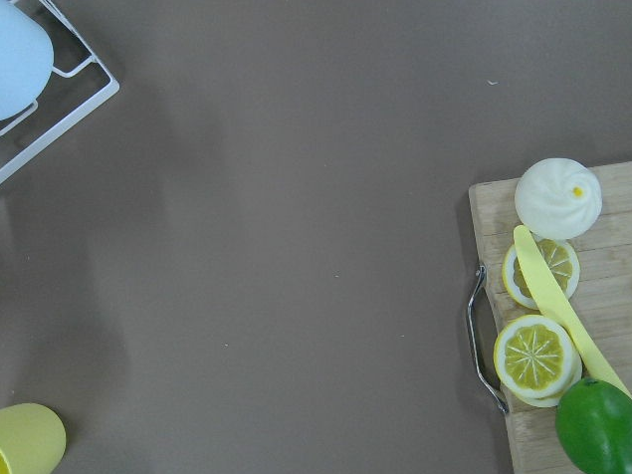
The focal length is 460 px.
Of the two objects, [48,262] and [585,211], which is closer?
[585,211]

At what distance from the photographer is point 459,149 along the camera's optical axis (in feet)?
1.221

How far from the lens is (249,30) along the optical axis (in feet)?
1.234

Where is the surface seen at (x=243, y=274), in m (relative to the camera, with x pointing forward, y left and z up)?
(0.364, 0.057, -0.029)

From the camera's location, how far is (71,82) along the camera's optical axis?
36.8 centimetres

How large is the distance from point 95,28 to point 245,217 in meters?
0.197

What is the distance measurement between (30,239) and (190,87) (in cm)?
17.4

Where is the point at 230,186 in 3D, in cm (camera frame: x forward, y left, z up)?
(36.8, 6.8, 4.0)

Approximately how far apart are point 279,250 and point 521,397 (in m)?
0.210

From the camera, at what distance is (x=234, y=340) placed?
0.361 meters

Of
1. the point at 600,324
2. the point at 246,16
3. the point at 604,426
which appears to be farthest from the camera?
the point at 246,16

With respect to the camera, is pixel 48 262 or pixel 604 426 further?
pixel 48 262

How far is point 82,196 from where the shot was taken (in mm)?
366

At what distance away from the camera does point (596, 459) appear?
29.7 centimetres

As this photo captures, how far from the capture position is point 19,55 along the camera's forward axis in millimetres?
265

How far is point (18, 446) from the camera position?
0.302 metres

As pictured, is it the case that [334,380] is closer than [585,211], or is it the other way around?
[585,211]

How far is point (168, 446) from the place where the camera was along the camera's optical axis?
355 millimetres

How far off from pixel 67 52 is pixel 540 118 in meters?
0.384

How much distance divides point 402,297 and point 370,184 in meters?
0.093

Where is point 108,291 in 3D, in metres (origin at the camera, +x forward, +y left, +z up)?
(0.362, 0.162, -0.042)

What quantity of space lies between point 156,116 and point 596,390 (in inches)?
14.95

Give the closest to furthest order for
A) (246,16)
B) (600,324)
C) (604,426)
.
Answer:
(604,426) → (600,324) → (246,16)
